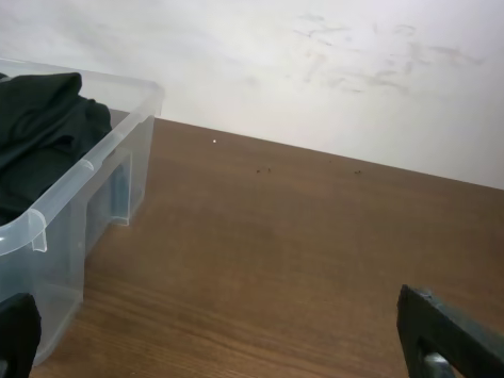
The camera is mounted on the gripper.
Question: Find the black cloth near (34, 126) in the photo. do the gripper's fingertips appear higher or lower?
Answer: The gripper's fingertips are lower in the photo.

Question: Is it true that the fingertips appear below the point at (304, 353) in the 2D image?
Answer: No.

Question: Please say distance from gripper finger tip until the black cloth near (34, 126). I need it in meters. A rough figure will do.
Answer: Looks like 0.20m.

